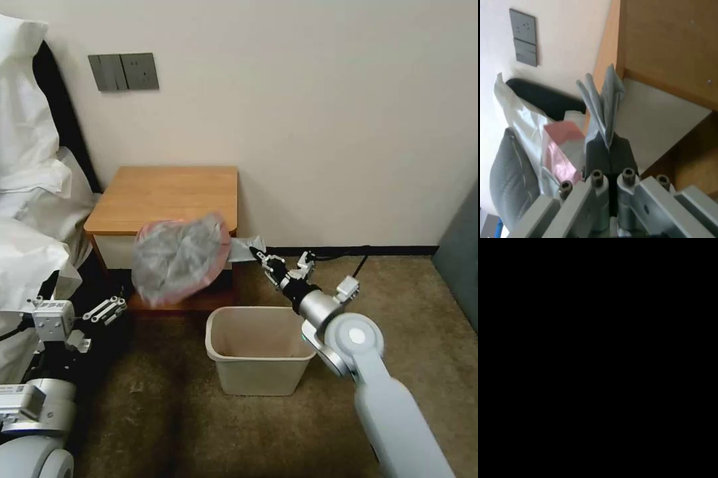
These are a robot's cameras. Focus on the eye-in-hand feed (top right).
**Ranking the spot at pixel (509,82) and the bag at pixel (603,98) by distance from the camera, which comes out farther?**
spot at pixel (509,82)

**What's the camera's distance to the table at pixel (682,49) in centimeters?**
28.3

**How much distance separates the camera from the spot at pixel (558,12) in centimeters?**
51.7

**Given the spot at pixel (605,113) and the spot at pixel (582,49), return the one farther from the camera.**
spot at pixel (582,49)

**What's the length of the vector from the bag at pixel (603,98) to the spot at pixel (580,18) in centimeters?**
47.0

